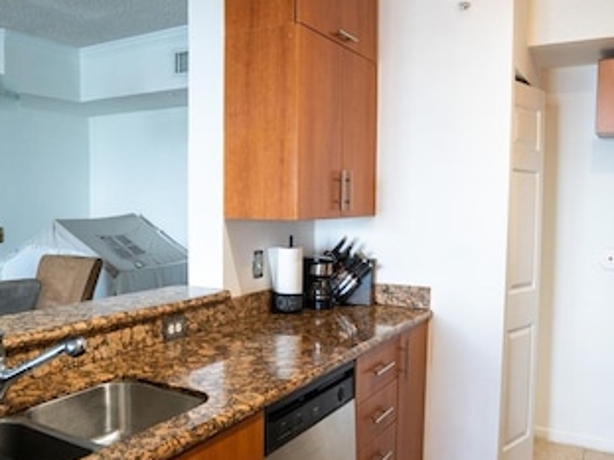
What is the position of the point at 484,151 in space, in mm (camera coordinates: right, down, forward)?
(779, -345, 2629)

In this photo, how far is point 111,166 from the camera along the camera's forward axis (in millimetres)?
5120

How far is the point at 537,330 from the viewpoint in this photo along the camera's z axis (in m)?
3.20

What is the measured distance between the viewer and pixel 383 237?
289 cm

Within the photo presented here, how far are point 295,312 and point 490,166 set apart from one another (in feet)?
3.56

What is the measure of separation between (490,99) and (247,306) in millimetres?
1401

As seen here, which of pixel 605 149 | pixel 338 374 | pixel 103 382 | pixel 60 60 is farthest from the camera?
pixel 60 60

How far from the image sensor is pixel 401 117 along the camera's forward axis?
2817 millimetres

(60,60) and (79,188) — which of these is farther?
(79,188)

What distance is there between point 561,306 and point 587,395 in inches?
19.9

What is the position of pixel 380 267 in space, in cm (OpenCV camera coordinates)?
(36, 19, 291)

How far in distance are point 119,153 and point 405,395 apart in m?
3.55

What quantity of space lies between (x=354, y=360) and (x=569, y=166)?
1.94m

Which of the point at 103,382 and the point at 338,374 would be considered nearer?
the point at 103,382

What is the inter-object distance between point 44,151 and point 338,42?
3.33m

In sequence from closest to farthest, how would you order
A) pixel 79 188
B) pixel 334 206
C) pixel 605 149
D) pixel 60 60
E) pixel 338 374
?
pixel 338 374 < pixel 334 206 < pixel 605 149 < pixel 60 60 < pixel 79 188

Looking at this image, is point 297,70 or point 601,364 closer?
point 297,70

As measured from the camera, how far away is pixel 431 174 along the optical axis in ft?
9.05

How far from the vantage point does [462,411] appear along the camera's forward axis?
273cm

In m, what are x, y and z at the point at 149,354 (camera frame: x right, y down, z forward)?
(-0.54, 0.42, 1.93)

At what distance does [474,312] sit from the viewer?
8.82 feet

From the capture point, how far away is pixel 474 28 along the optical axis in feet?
8.65

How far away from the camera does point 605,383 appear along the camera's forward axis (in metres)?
3.26
